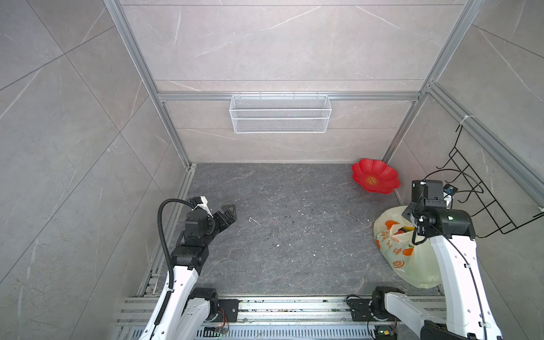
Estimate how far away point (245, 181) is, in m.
1.15
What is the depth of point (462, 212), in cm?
45.0
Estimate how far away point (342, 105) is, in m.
1.00
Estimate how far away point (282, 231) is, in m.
0.96
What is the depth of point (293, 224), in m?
0.98
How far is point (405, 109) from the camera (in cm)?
100.9
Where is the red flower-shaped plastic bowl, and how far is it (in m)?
(374, 176), 1.168 m
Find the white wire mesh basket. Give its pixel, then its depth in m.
(292, 116), 0.957 m
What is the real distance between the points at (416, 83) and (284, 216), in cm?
84.1
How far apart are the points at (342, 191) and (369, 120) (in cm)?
38.9
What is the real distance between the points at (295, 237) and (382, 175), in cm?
63.4
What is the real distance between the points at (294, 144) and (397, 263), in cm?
74.2
